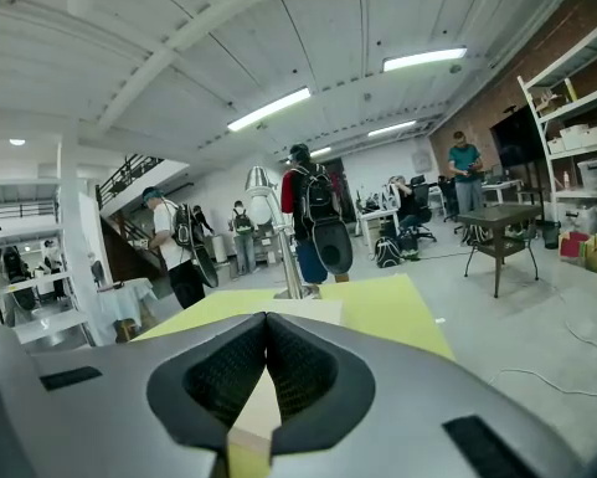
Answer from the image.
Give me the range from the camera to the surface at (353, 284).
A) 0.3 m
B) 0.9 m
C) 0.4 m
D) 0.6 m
D
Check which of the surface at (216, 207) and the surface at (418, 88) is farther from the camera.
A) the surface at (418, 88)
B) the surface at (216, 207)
B
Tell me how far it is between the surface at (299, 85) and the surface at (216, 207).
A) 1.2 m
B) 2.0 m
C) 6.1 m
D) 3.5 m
D
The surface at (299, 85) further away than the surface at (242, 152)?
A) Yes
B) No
B
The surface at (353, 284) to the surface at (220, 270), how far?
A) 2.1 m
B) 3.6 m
B
